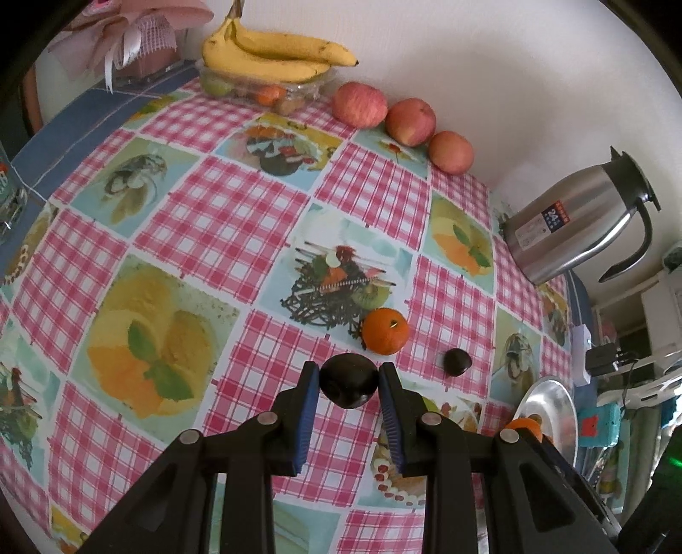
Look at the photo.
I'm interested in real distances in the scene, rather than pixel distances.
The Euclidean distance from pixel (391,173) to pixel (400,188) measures 26mm.
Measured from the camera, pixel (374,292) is 231mm away.
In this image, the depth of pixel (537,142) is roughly 296mm.
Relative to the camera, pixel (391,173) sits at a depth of 299mm.
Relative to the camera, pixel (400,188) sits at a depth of 293mm.
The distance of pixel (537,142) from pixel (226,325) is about 520mm.
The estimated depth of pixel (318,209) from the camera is 240mm.
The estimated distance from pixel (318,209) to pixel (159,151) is 196mm.
